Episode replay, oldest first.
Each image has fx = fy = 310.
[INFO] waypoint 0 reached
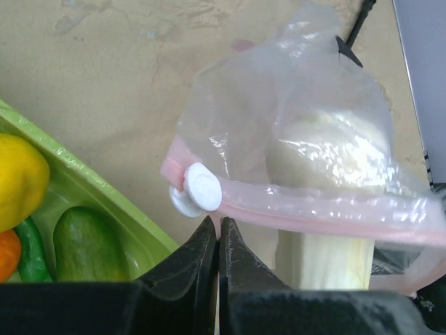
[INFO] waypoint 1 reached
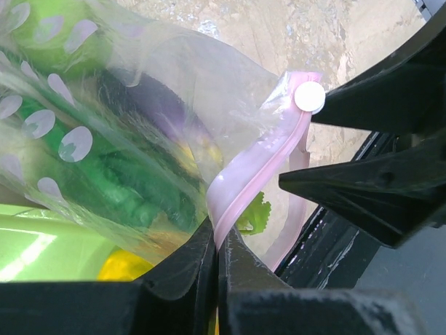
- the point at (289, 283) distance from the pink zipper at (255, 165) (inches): 14
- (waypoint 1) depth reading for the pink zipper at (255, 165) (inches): 5
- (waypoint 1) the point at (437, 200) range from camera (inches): 5
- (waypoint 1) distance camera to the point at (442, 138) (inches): 5
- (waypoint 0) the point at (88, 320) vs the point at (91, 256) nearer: point at (88, 320)
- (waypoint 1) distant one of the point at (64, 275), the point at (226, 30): point at (226, 30)
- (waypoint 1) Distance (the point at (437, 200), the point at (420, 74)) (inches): 3
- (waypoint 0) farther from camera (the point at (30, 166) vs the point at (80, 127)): point at (80, 127)
